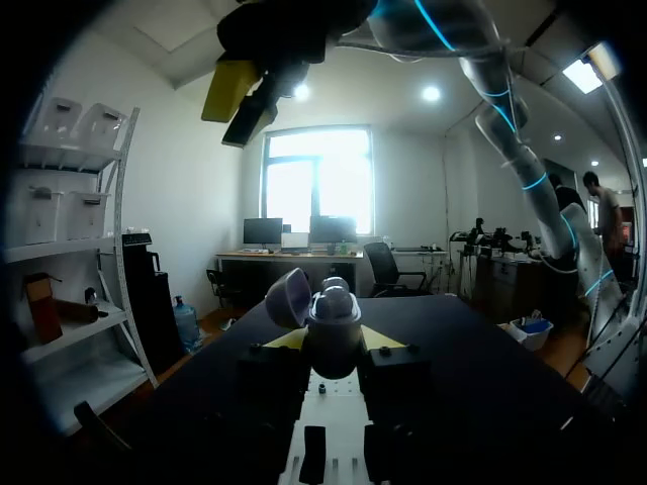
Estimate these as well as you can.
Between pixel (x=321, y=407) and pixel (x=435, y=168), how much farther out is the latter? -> 226 centimeters
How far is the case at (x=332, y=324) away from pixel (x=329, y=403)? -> 23 centimeters
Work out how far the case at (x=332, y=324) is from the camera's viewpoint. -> 9 centimeters
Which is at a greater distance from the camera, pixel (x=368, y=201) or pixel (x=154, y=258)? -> pixel (x=368, y=201)
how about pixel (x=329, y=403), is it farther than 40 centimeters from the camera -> no
